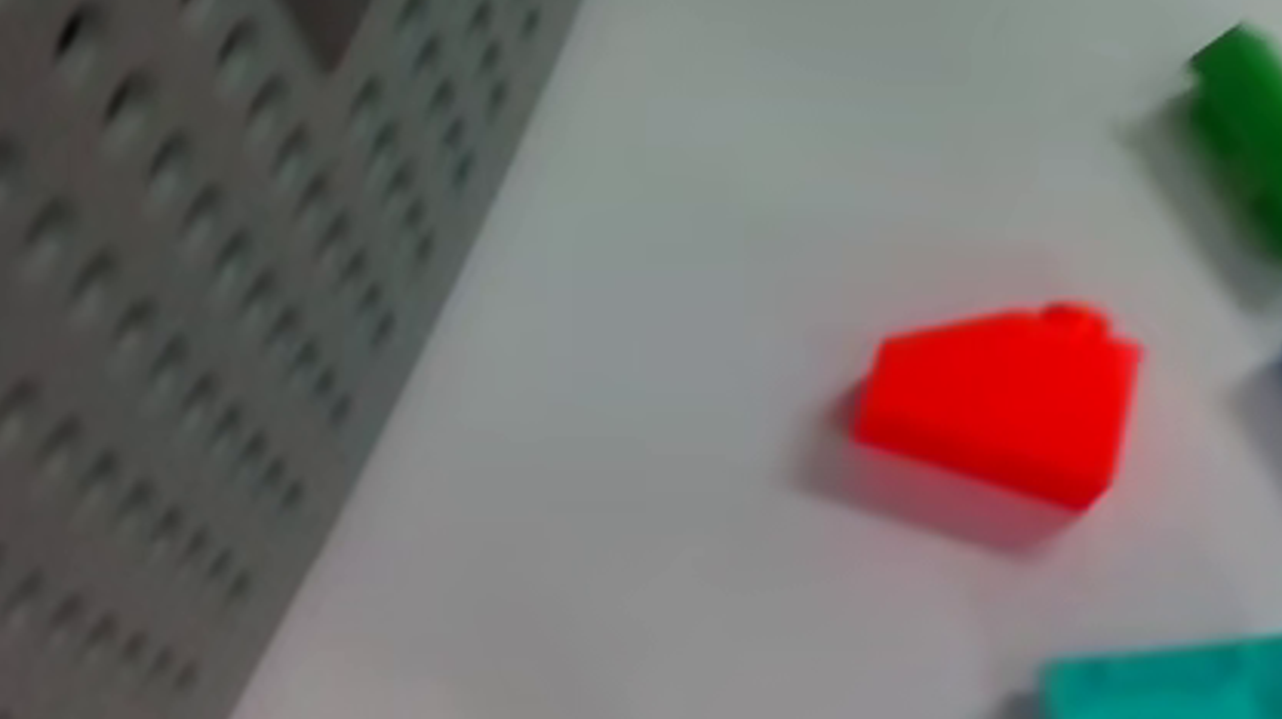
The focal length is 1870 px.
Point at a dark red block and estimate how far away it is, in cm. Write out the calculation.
Location: (1009, 400)
Opposite edges: (883, 346), (1123, 422)
Apparent size = √((1123 - 883)² + (422 - 346)²) = 252 px
Actual size ≈ 3.1 cm
Depth = focal length × actual size / apparent size = 1870 × 3.1 / 252 = 23.0 cm
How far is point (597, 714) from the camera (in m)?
0.227
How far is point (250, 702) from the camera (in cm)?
22.6
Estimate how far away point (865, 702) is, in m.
0.229
